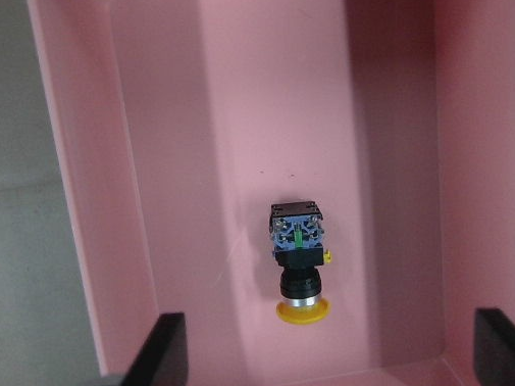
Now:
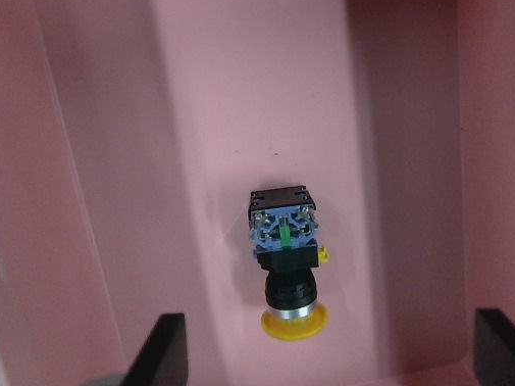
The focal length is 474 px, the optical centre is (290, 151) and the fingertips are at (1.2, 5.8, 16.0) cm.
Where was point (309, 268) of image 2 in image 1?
[316, 266]
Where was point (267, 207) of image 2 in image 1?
[285, 216]
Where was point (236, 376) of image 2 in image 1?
[252, 359]
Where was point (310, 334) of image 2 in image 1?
[316, 319]
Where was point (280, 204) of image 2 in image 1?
[295, 214]
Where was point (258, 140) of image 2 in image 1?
[279, 164]
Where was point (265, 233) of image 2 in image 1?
[283, 236]
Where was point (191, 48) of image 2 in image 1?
[231, 92]
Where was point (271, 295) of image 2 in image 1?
[285, 287]
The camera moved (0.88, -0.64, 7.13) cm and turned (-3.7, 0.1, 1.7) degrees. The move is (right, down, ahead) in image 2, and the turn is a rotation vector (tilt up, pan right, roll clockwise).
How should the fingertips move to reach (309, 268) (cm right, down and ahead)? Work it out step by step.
Same point in image 1: (316, 266)
Lens distortion: small
Corrected for the turn = (316, 266) rotated by (3.7, -0.1, -1.7) degrees = (318, 233)
Shift in y = 233 - 268 = -35 px
Pixels from centre = 233 - 151 = 82 px
Depth = (focal length * move down - pixels from centre * move ahead) / shift = (474 * (-0.64) - 82 * 7.13) / (-35) = (-303.36 - 584.66) / (-35) = -888.02 / (-35) = 25.4 cm
Right of the camera = (x - centre x) * depth / focal length = (309 - 290) * 25.4 / 474 = 1.0 cm
Down from the camera = (y - centre y) * depth / focal length = (268 - 151) * 25.4 / 474 = 6.3 cm
Offset = (right, down, depth) - fingertips = (1.0, 6.3, 25.4) - (1.2, 5.8, 16.0) = (-0.2, 0.5, 9.4) cm
Would the fingertips close on that exact spot? no
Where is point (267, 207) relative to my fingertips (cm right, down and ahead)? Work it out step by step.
Same point in image 1: (285, 216)
Lens distortion: small
Corrected for the turn = (285, 216) rotated by (3.7, -0.1, -1.7) degrees = (286, 185)
Shift in y = 185 - 207 = -22 px
Pixels from centre = 185 - 151 = 34 px
Depth = (focal length * move down - pixels from centre * move ahead) / shift = (474 * (-0.64) - 34 * 7.13) / (-22) = (-303.36 - 242.42) / (-22) = -545.78 / (-22) = 24.8 cm
Right of the camera = (x - centre x) * depth / focal length = (267 - 290) * 24.8 / 474 = -1.2 cm
Down from the camera = (y - centre y) * depth / focal length = (207 - 151) * 24.8 / 474 = 2.9 cm
Offset = (right, down, depth) - fingertips = (-1.2, 2.9, 24.8) - (1.2, 5.8, 16.0) = (-2.4, -2.9, 8.8) cm
Would the fingertips close on that exact spot? no
